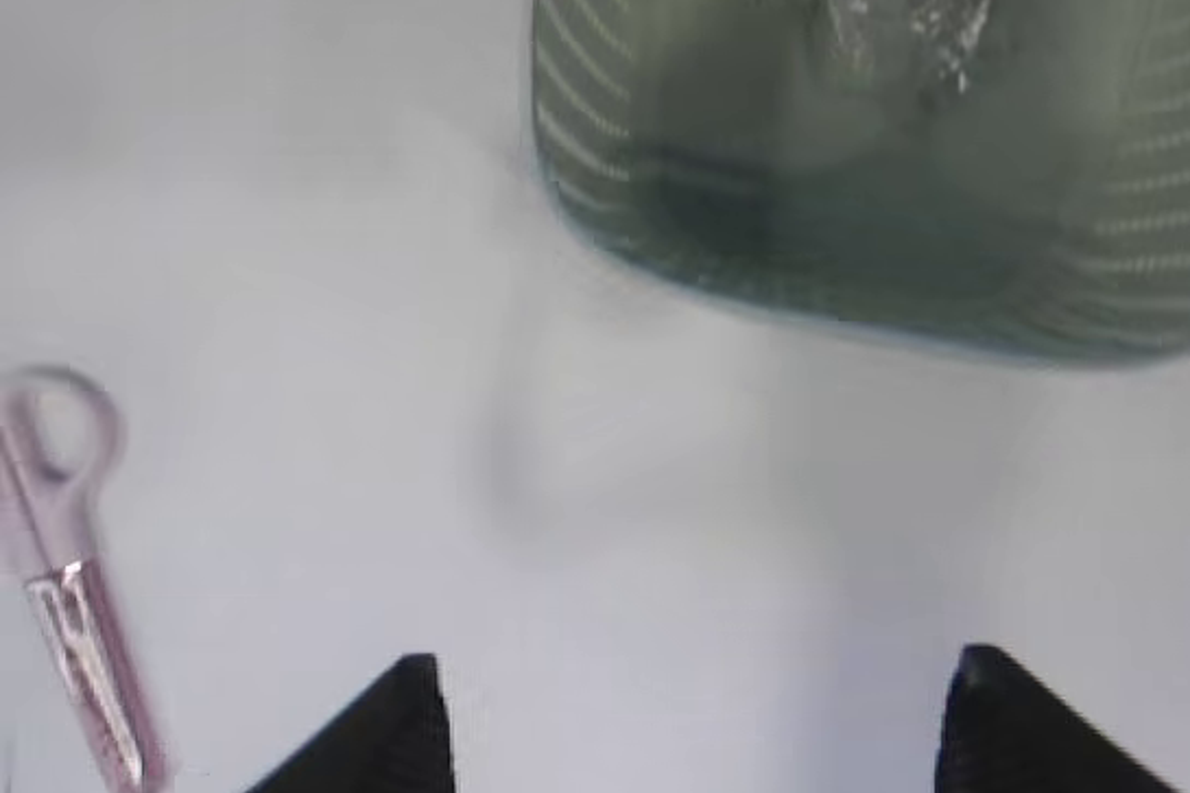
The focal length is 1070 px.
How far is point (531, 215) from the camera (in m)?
0.291
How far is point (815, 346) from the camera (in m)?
0.293
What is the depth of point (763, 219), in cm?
28.9
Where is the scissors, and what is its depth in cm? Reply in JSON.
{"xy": [46, 496], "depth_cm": 29.4}
